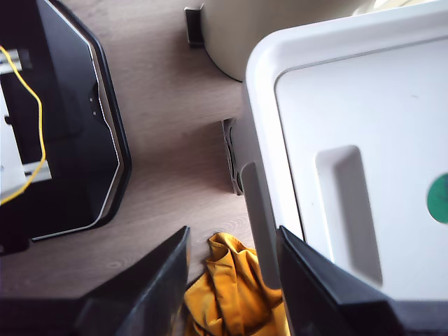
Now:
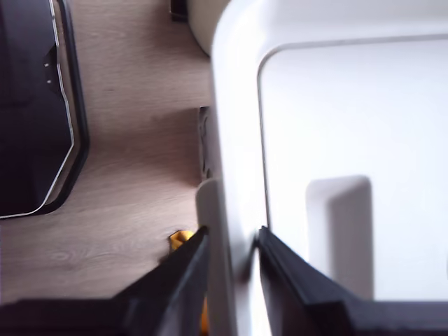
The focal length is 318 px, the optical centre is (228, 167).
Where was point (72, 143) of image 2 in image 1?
[118, 164]
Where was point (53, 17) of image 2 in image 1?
[92, 59]
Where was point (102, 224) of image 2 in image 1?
[148, 233]
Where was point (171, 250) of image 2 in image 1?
[211, 251]
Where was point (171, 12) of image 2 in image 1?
[189, 42]
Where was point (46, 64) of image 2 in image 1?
[90, 99]
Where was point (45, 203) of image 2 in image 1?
[100, 217]
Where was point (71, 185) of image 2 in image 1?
[119, 200]
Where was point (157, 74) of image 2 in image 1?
[182, 96]
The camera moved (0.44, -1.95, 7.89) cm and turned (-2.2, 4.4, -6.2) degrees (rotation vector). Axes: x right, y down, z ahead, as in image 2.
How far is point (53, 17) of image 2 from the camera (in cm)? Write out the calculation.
In image 1: (92, 59)
Lens distortion: small
Without the rotation = (92, 59) rotated by (2.2, -4.4, 6.2) degrees = (74, 25)
Parallax in x = 74 - 53 = 21 px
Pixels from centre = 74 - 228 = -154 px
Depth = (focal length * move right - pixels from centre * move ahead) / parallax = (318 * 0.44 - (-154) * 7.89) / 21 = (139.92 - (-1215.06)) / 21 = 1354.98 / 21 = 64.5 cm
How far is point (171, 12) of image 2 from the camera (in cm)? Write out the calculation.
In image 1: (189, 42)
Lens distortion: small
Without the rotation = (189, 42) rotated by (2.2, -4.4, 6.2) degrees = (178, 21)
Parallax in y = 21 - 12 = 9 px, too small to triangulate
Depth ~ 71.8 cm
